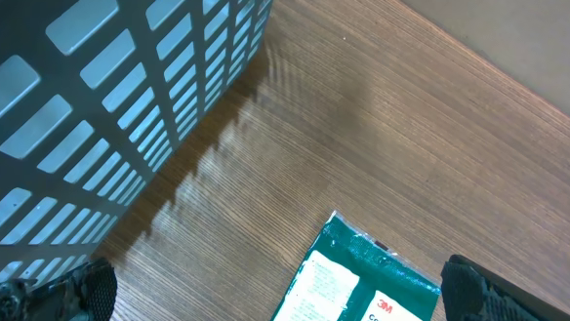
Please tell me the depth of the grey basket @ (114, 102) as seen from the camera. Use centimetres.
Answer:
14.9 cm
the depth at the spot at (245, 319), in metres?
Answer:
0.294 m
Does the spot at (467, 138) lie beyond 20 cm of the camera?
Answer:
yes
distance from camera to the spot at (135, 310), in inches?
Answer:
11.1 in
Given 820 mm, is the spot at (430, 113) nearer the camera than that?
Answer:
yes
